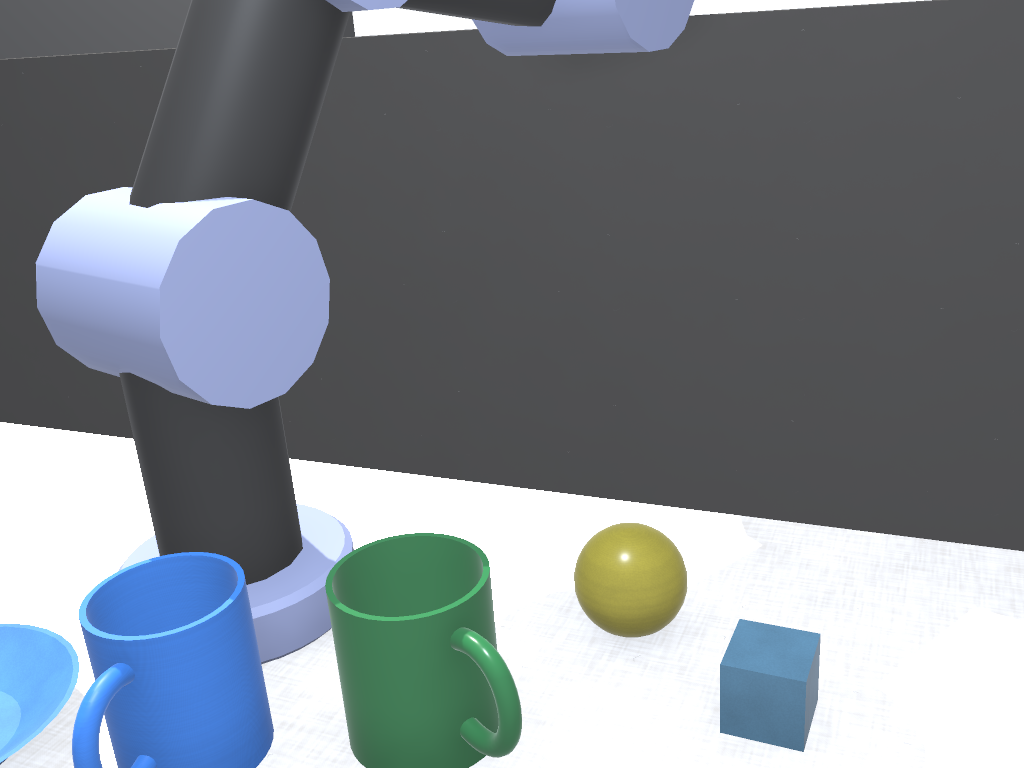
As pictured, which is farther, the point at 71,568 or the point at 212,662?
the point at 71,568

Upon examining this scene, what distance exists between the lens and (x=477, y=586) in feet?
1.459

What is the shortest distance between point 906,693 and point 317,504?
403 millimetres

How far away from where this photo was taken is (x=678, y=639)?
539 millimetres

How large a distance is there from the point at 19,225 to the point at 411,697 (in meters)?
0.770

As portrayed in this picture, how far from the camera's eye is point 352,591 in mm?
481

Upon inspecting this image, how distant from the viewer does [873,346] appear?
718 mm

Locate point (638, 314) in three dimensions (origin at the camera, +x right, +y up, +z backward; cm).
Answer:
(9.7, 5.3, -77.9)

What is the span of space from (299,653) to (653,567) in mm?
197

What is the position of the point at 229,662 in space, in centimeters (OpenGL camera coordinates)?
(-12.4, -12.2, -44.7)

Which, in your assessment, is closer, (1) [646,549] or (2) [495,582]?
(1) [646,549]

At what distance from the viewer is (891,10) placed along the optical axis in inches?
25.16

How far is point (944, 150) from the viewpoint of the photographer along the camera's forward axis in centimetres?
65.6

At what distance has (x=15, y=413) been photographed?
3.617 ft

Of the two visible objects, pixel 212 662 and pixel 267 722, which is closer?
pixel 212 662

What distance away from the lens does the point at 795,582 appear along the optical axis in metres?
0.582

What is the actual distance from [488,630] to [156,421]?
8.01 inches
